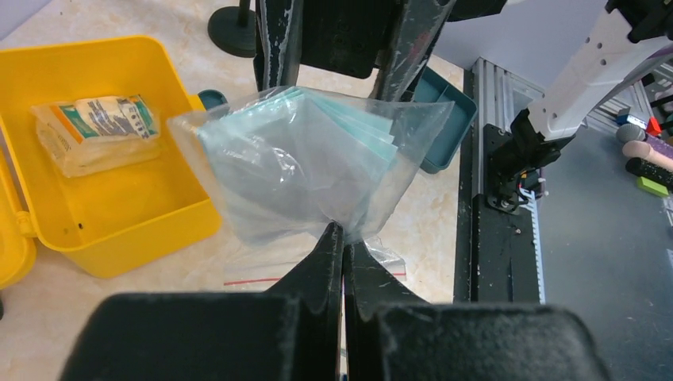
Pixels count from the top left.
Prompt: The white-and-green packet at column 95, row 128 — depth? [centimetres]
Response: 37 centimetres

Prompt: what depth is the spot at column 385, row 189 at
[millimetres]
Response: 136 millimetres

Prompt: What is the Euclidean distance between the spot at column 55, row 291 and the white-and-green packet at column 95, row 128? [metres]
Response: 0.18 metres

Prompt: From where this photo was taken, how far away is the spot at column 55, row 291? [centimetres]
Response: 35 centimetres

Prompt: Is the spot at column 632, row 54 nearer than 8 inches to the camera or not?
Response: No

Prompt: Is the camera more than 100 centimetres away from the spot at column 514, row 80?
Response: No

